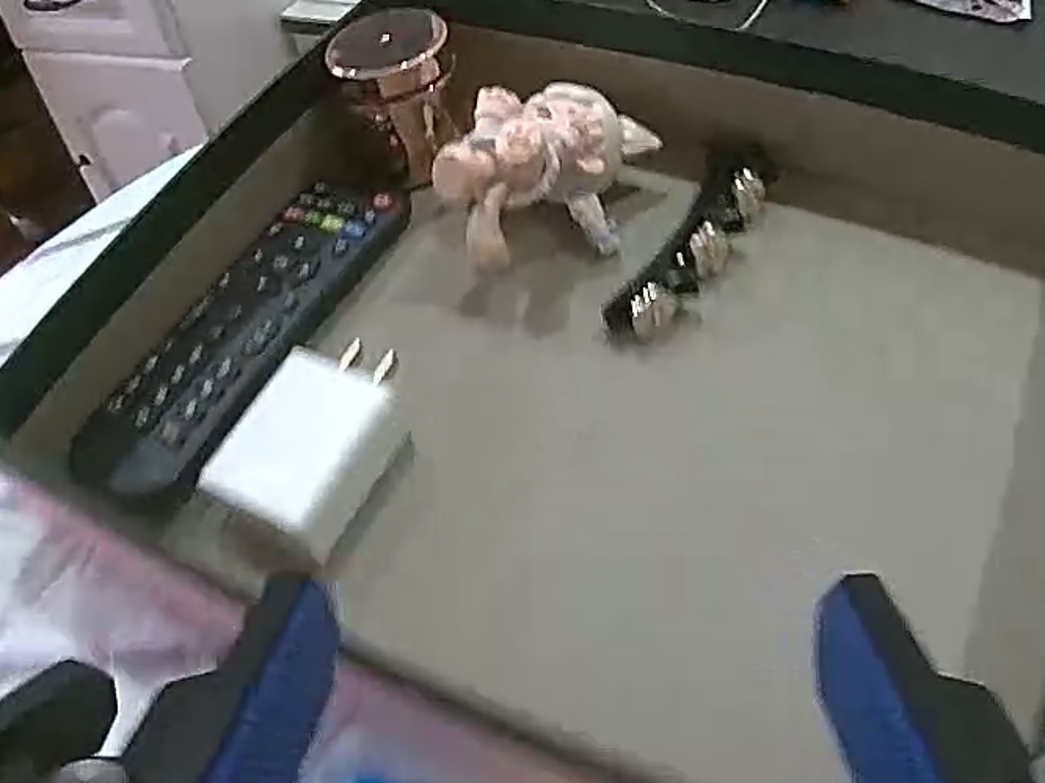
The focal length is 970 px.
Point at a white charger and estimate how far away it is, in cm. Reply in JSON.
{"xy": [311, 451], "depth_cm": 25.2}
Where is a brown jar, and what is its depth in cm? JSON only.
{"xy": [393, 93], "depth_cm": 32.0}
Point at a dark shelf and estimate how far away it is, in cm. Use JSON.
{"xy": [978, 44], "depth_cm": 91.2}
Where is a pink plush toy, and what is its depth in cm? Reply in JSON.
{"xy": [540, 160], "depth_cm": 28.8}
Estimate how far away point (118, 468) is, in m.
0.261
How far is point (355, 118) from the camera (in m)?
0.337
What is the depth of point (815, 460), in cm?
26.2
